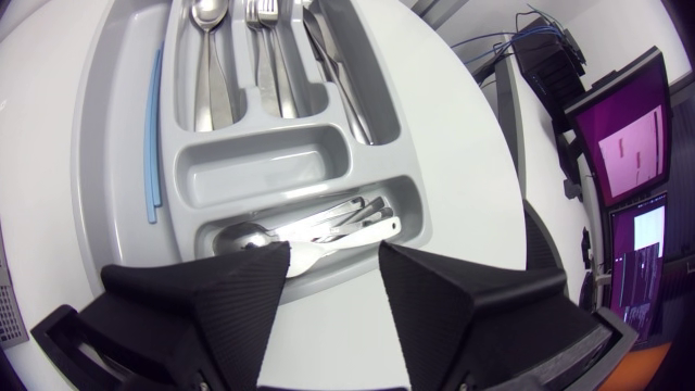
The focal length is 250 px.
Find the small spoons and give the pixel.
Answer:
[304,230]

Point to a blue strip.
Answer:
(155, 130)

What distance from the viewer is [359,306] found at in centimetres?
25.3

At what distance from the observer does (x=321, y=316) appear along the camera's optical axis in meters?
0.239

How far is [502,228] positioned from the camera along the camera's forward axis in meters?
0.369

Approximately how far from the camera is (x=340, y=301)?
25.1cm

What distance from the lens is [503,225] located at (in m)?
0.372

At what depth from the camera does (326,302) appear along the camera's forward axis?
0.247 m

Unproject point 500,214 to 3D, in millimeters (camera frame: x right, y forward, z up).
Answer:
(291, 372, -57)

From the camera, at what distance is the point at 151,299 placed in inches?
1.56

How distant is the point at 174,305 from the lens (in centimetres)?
3.9

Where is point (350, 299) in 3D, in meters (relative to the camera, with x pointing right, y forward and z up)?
(0.014, 0.254, -0.130)
